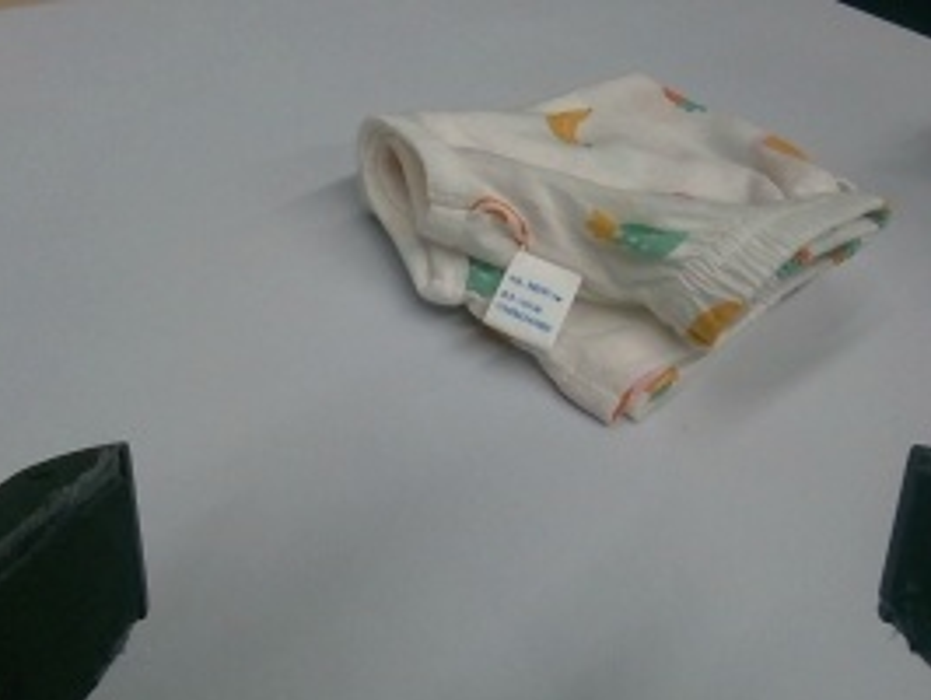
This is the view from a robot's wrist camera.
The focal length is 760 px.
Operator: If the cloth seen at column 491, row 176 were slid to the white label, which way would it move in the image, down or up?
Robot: down
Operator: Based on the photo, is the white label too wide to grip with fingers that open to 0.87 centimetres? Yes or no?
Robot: yes
